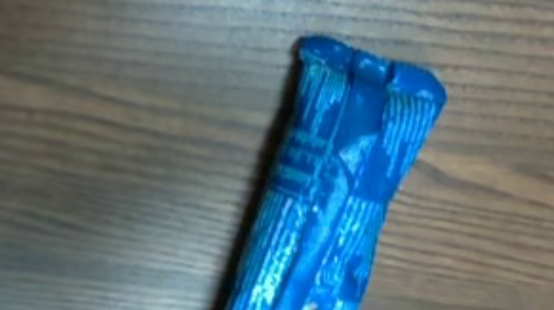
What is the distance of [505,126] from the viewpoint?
0.275 metres

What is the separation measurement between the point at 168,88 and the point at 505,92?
0.145 metres

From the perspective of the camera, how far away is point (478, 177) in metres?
0.279

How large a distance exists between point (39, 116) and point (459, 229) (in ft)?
0.616

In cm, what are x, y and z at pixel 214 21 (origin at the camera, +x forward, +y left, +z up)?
(23.8, 2.4, 5.1)

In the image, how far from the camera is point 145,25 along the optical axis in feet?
0.768

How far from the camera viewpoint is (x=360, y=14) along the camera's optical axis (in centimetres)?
24.8

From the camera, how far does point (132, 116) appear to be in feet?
0.793

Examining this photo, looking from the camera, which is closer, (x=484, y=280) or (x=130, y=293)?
(x=130, y=293)

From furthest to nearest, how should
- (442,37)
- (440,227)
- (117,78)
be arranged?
(440,227) > (442,37) > (117,78)

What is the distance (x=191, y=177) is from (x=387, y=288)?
0.349ft

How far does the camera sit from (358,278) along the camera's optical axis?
0.827ft

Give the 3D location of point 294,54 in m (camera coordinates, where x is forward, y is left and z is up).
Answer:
(0.247, -0.007, 0.040)

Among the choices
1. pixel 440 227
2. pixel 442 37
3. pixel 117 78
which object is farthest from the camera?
pixel 440 227

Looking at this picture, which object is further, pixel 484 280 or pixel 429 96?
pixel 484 280

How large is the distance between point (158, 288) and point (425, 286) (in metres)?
0.124

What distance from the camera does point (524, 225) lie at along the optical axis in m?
0.291

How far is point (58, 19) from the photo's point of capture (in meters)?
0.228

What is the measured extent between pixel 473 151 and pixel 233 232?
0.369 ft

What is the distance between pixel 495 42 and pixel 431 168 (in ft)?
0.198

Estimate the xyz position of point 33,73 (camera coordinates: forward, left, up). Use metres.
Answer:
(0.231, 0.089, 0.030)

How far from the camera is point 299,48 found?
0.242m

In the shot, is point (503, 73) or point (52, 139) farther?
point (503, 73)
